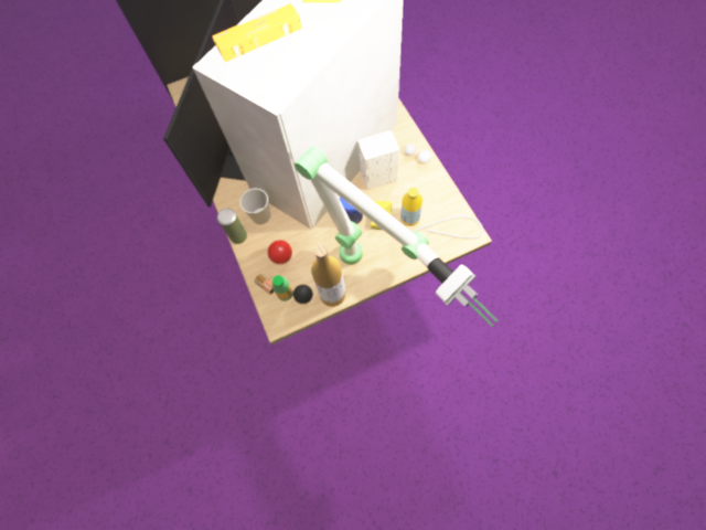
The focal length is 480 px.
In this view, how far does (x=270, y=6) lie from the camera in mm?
1122

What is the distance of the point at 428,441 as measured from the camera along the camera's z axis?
192.1cm

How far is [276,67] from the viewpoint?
1047mm

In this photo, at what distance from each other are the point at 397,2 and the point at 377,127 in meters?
0.379

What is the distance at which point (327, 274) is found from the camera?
117.9cm

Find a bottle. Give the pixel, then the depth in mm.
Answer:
(281,288), 1311 mm

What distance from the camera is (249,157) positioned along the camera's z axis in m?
1.292

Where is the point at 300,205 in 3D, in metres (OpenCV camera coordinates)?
(-0.147, -0.166, 1.356)

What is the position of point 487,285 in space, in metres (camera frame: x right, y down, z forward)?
(0.600, 0.091, 2.161)

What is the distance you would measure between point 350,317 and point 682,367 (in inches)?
54.51

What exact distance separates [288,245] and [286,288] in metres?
0.143

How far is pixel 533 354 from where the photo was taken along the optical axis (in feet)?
6.661

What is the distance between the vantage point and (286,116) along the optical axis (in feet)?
3.348

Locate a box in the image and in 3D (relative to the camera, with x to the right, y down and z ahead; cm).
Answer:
(378, 160), at (7.5, -30.0, 138.9)

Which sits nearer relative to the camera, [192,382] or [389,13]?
[389,13]

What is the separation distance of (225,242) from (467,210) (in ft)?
4.207

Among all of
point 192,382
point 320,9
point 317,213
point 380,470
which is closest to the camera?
point 320,9

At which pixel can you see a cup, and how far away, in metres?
(255,203), 1.482 metres

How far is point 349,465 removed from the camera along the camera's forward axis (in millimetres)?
1902

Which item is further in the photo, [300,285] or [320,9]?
[300,285]
